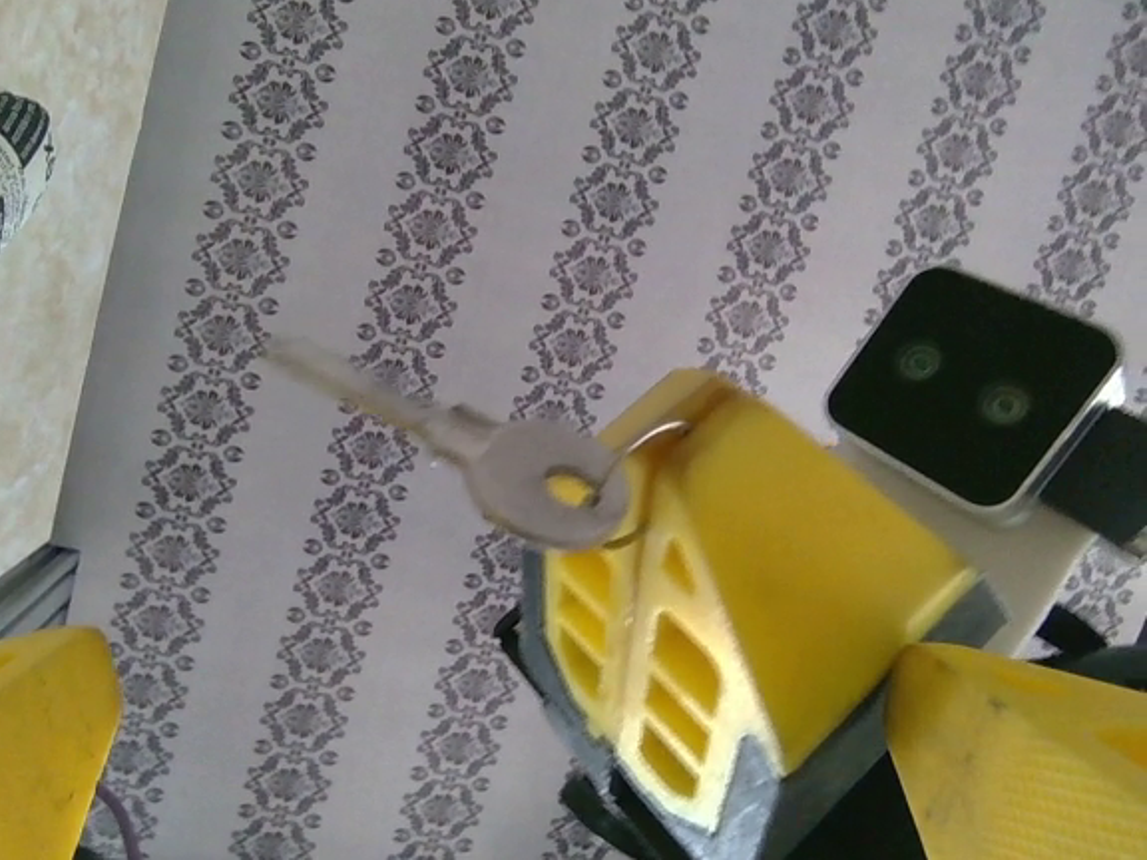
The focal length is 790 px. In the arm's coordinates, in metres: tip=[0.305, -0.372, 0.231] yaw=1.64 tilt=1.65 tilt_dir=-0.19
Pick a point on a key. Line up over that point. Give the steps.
Key: at (512, 462)
Where the gripper would land: (503, 674)
Error right in the image ~ 0.027 m
Error up in the image ~ -0.009 m (measured parallel to the ground, though from here the point appears above the landing spot)
Image right, in the arm's axes = (cos(yaw), sin(yaw)) = (cos(1.64), sin(1.64)) = (-0.069, 0.998)
Image up, in the arm's axes = (-sin(yaw), cos(yaw)) = (-0.998, -0.069)
Move = error right * image right + error up * image up = 0.027 * (-0.069, 0.998) + (-0.009) * (-0.998, -0.069) = (0.007, 0.028) m
New position = tip + move = (0.305, -0.372) + (0.007, 0.028) = (0.312, -0.344) m
Distance to move = sqrt(0.007**2 + 0.028**2) = 0.029 m
Lined up before moving (within 0.02 m)? 0.029 >= 0.02, so no
